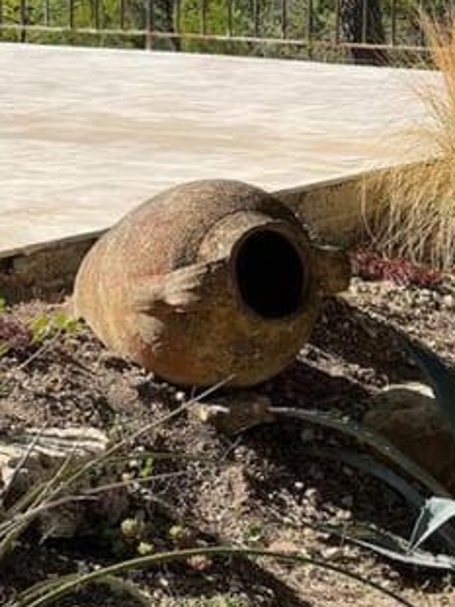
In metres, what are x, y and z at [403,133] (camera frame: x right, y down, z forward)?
(0.61, -0.59, 6.99)

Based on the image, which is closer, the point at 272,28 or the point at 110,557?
the point at 110,557

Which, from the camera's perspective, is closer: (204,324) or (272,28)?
(204,324)

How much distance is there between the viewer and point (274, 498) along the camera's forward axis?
15.9 feet

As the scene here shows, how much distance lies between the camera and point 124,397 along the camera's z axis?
4.89 m

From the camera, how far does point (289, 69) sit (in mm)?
9550

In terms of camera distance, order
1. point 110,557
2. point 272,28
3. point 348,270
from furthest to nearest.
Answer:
point 272,28 → point 348,270 → point 110,557

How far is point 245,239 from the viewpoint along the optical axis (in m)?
4.88

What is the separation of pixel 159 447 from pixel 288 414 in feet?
1.16

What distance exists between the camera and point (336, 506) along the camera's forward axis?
4979 millimetres

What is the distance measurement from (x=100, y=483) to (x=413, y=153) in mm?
2762

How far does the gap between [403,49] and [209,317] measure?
4743mm

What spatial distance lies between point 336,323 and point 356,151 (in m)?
1.19

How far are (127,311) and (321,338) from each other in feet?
3.41

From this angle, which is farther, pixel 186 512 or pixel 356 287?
pixel 356 287

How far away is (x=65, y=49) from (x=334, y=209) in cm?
404

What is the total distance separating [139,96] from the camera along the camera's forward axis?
840 cm

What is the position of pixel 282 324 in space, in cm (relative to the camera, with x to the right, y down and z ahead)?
(13, 5, 494)

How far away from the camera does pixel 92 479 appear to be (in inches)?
171

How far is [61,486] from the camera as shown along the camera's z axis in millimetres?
3288

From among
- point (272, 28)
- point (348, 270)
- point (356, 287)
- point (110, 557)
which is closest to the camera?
point (110, 557)

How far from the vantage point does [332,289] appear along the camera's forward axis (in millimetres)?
5097

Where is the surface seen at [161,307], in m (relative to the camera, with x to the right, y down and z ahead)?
(-0.16, 0.01, 4.82)
